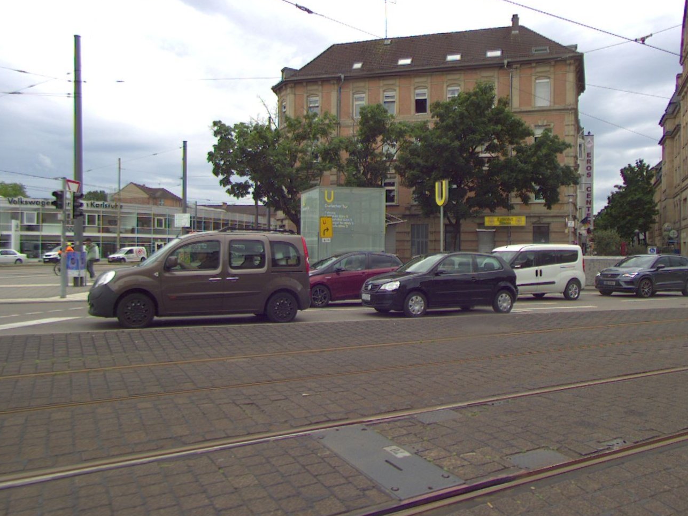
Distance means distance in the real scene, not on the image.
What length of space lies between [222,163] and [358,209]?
54.4 ft

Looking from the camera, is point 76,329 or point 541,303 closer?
point 76,329

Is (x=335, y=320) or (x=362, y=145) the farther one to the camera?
(x=362, y=145)

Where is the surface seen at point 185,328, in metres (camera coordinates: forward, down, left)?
(8.57, 1.09, 2.57)

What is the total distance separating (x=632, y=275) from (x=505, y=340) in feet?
46.1

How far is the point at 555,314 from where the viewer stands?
11.5m

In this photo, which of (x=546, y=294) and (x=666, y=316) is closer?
(x=666, y=316)

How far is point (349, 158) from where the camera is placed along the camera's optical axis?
1512 inches

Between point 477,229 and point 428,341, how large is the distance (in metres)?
35.0

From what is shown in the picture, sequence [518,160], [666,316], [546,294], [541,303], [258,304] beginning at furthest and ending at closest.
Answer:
[518,160] → [546,294] → [541,303] → [666,316] → [258,304]

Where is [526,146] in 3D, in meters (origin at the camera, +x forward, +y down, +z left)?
(32.79, -6.70, -11.42)

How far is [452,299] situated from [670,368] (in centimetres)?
588

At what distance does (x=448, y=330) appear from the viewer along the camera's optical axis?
921cm

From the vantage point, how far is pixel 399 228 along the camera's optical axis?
43.1m

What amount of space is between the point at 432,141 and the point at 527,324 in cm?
2273

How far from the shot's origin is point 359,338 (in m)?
8.24

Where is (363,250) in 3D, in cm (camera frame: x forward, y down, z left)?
(2502, -35, -92)

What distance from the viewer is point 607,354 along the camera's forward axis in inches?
283

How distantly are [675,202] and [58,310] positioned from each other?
6408 cm

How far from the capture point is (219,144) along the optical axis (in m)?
36.9

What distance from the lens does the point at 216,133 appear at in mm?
37165

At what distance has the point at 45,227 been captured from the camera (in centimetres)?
6266

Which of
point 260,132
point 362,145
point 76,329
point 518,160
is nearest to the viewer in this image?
point 76,329
